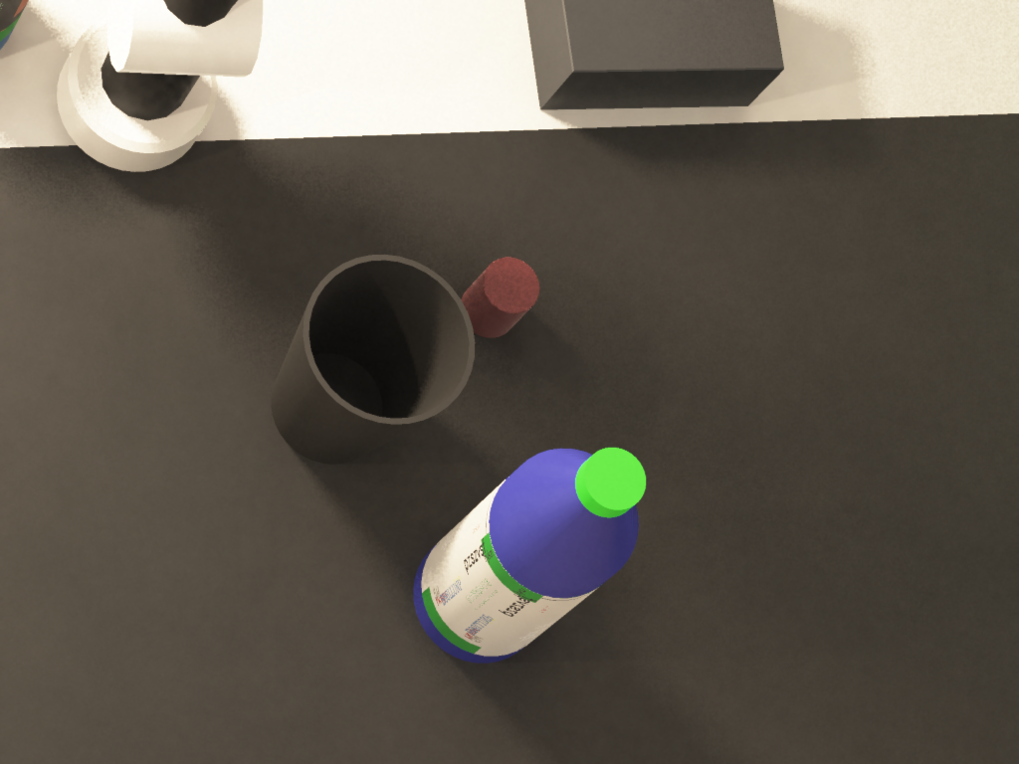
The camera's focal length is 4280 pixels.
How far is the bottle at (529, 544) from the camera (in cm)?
204.8
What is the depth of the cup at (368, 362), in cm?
206.5
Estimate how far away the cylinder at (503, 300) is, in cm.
217.8
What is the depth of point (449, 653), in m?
2.15
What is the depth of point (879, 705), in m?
2.22
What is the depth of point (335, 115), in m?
2.23
